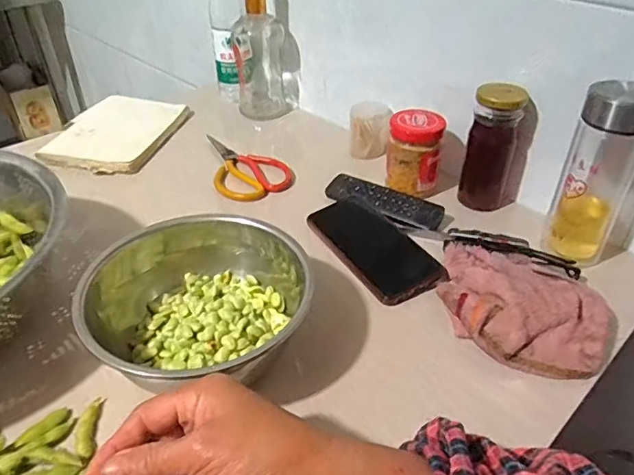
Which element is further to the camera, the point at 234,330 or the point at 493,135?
the point at 493,135

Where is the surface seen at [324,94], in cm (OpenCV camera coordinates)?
(1.2, -23.3, 83.8)

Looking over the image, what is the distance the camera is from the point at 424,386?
43.0cm

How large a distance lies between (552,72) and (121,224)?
0.53m

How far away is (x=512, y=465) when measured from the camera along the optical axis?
0.30m

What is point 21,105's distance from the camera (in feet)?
5.61

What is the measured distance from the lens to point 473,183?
63.5 centimetres

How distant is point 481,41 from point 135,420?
21.83 inches

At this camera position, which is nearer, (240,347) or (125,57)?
(240,347)

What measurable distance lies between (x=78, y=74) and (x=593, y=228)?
155.3cm

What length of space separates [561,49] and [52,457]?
1.949 ft

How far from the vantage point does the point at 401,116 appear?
641 mm

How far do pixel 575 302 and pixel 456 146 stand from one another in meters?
0.30

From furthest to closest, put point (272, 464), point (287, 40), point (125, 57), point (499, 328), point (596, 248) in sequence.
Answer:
point (125, 57) → point (287, 40) → point (596, 248) → point (499, 328) → point (272, 464)

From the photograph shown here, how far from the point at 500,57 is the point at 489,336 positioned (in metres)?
0.34

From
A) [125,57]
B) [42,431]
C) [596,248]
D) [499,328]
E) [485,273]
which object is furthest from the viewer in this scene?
[125,57]

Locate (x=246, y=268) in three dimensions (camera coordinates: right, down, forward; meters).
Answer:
(-0.073, 0.032, 0.532)

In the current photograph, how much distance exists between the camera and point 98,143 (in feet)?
2.53

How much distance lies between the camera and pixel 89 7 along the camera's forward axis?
1302 millimetres

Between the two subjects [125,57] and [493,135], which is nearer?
[493,135]

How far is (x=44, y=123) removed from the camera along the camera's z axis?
1.74m

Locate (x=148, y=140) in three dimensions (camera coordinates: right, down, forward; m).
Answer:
(-0.261, -0.150, 0.796)

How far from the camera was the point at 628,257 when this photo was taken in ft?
1.94
